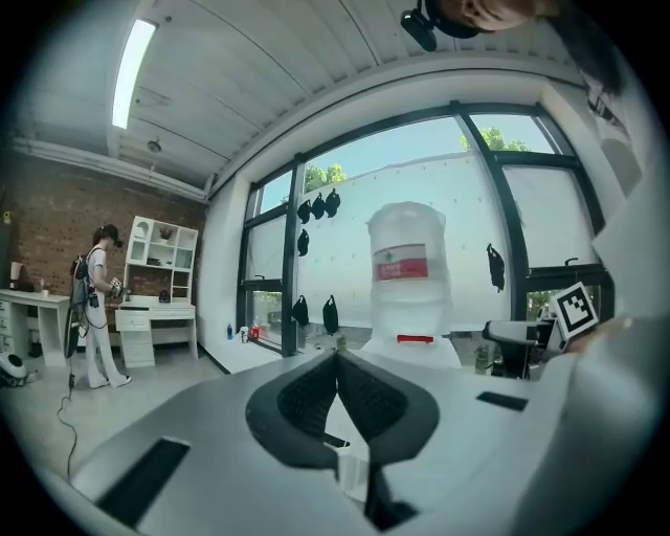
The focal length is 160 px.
depth of the spot at (421, 244) ... 0.43 m.
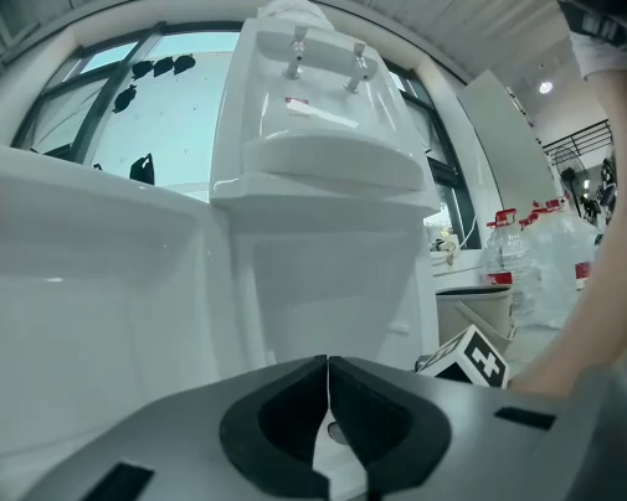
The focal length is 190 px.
depth of the spot at (365, 237) ... 0.26 m.
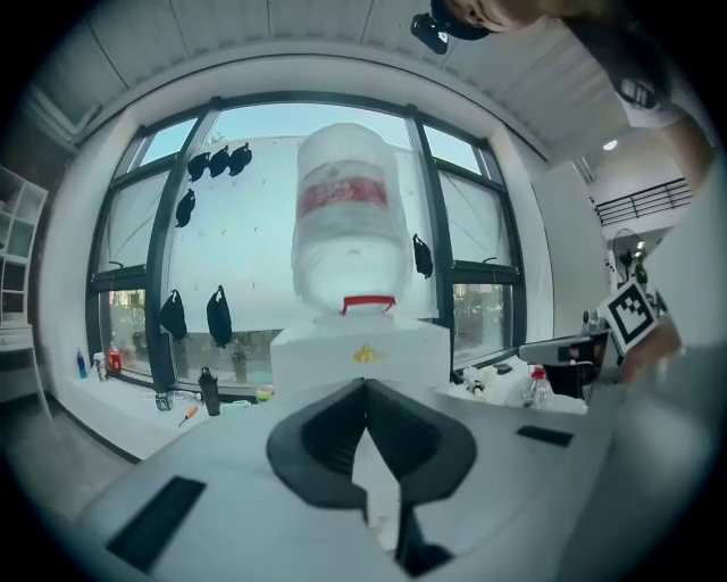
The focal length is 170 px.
depth of the spot at (406, 350) ... 0.26 m.
